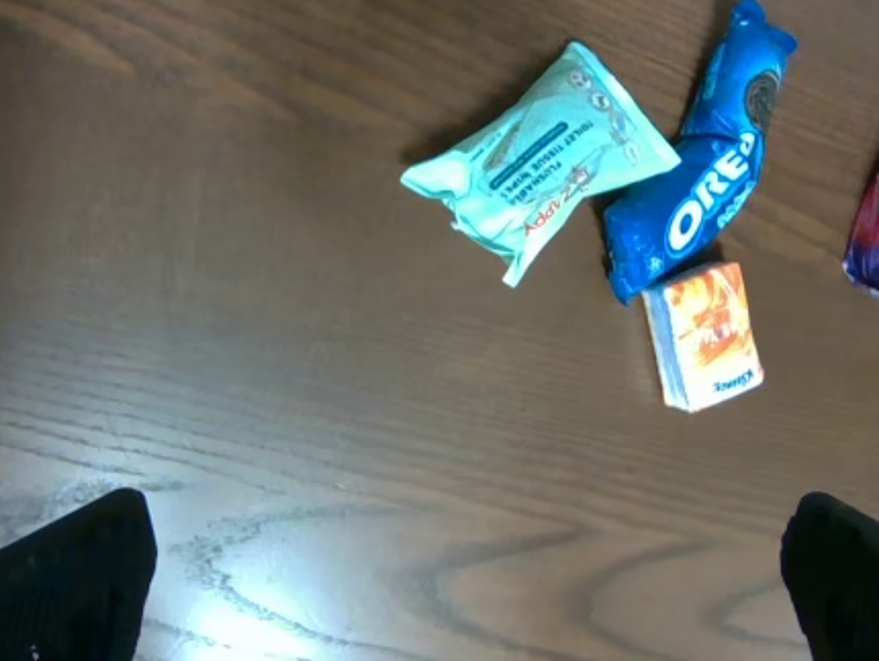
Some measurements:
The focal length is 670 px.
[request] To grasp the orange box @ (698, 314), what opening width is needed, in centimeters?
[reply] Around 5.4cm, I'd say.
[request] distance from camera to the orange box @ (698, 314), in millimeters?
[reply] 361mm.
